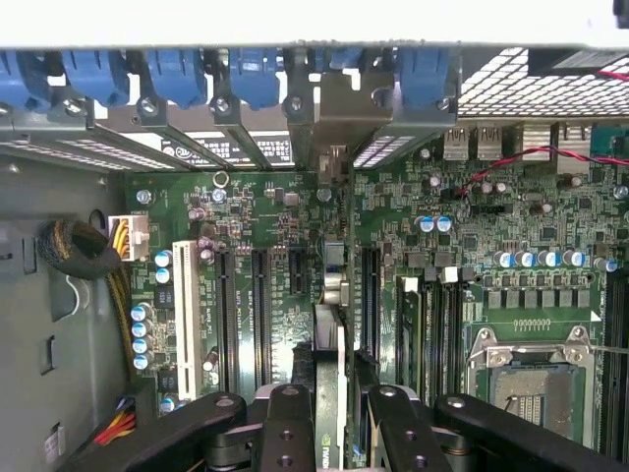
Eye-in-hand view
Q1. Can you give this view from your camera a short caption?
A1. Robot gripper inside an open computer case

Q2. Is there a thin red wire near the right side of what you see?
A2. Yes, there is.

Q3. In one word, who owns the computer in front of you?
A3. Unknown

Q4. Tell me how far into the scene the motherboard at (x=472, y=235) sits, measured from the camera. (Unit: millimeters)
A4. 219

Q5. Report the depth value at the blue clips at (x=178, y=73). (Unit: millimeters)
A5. 91

